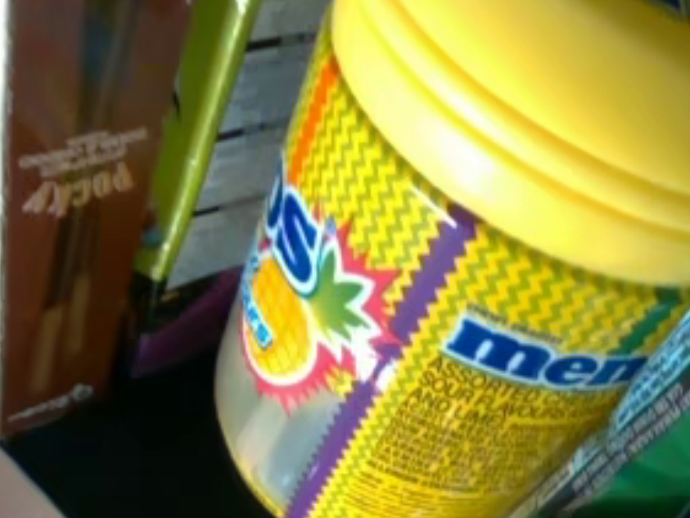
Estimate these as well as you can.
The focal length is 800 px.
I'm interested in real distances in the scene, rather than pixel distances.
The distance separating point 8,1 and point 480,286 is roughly 5.6 cm.
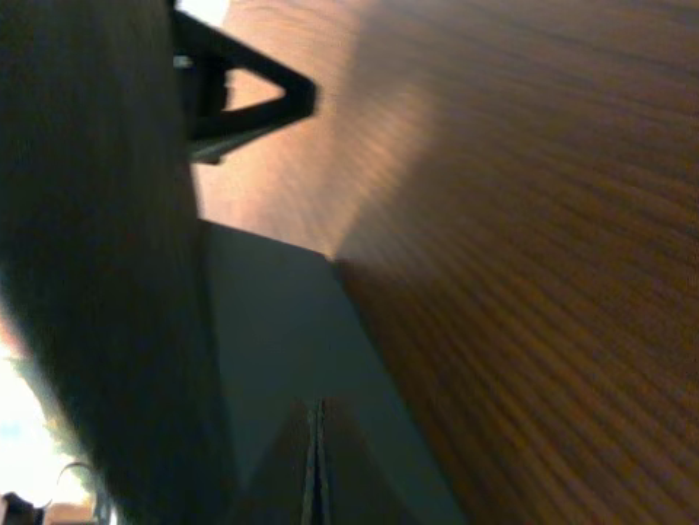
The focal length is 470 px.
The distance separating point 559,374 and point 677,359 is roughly 3.2 cm.
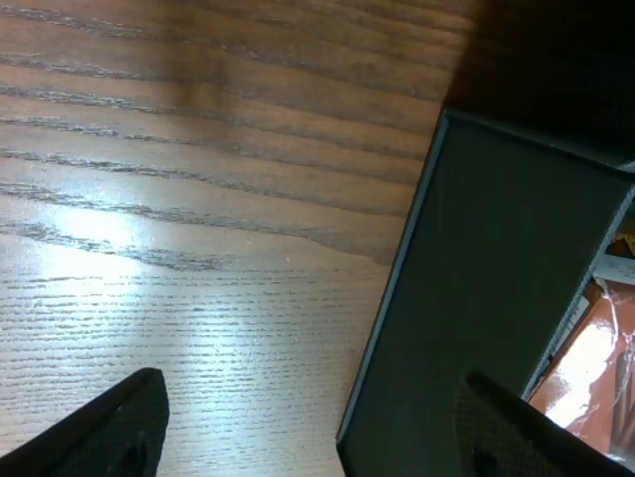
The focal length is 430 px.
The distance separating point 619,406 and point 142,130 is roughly 16.4 cm.
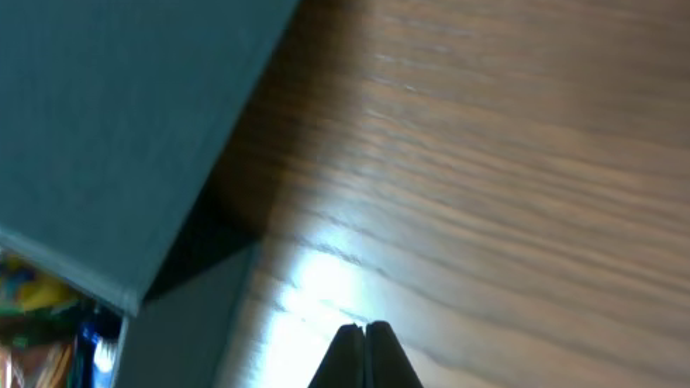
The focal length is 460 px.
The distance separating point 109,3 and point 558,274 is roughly 19.3 cm.
